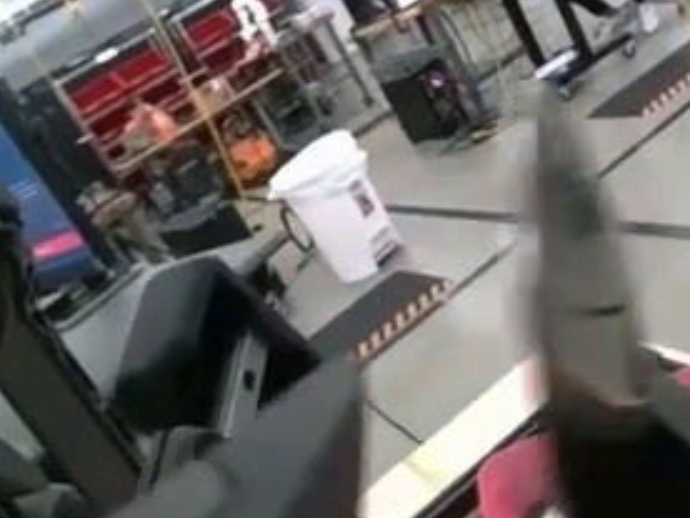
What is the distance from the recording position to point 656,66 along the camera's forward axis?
4.20 metres

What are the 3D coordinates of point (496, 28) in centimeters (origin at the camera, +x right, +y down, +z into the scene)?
(97.5, -147.0, 512.4)

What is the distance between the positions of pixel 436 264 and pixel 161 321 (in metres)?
3.38

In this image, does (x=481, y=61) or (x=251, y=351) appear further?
(x=481, y=61)

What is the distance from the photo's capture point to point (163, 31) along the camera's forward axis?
201.07 inches

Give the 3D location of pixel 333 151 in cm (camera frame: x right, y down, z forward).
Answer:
(-4.4, -50.0, 380.1)

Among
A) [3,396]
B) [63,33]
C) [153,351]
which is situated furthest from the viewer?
[63,33]

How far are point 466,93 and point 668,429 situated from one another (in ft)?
16.87

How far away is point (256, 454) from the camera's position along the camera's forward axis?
77 mm

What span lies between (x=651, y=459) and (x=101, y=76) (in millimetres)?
5329

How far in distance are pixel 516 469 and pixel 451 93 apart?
15.480 ft

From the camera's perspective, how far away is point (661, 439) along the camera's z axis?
0.273 feet

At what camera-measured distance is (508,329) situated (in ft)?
8.94

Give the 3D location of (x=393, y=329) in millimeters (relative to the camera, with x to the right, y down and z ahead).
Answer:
(198, 276, 3193)

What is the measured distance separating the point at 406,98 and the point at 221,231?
5.648ft

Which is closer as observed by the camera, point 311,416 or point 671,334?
point 311,416

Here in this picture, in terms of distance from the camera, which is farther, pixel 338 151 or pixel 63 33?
pixel 63 33

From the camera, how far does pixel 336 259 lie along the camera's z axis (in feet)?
12.49

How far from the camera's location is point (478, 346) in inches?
107.79

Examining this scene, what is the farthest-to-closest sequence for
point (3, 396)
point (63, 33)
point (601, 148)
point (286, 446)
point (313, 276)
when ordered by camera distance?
point (63, 33) → point (313, 276) → point (601, 148) → point (3, 396) → point (286, 446)

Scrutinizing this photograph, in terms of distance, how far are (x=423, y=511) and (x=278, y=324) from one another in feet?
1.57

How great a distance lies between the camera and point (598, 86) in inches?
174.35

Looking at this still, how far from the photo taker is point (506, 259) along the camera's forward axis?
10.564 feet
